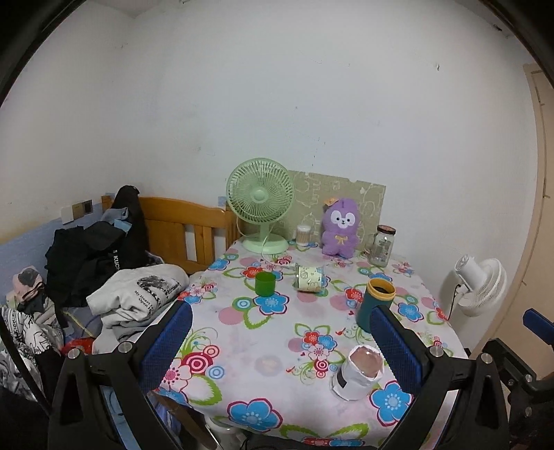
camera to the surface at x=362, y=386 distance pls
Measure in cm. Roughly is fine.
24

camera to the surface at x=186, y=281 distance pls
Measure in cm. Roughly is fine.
79

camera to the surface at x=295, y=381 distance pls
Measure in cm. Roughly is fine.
29

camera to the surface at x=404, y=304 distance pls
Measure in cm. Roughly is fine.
50

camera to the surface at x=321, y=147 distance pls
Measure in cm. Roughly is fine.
75

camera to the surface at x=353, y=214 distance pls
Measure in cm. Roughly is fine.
76

